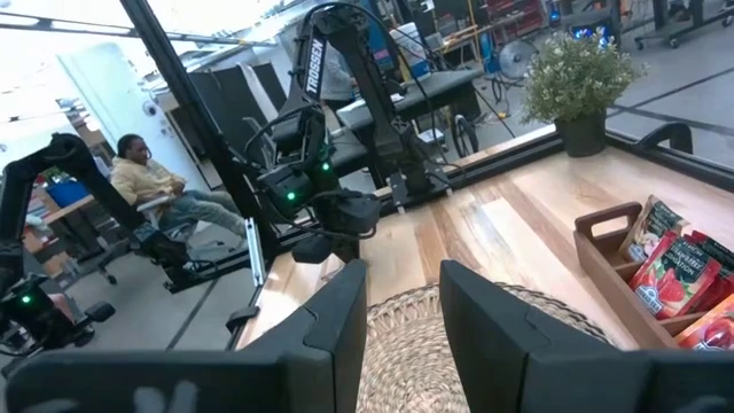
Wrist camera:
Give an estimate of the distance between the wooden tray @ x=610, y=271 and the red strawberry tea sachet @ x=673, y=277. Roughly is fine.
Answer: 0.06 m
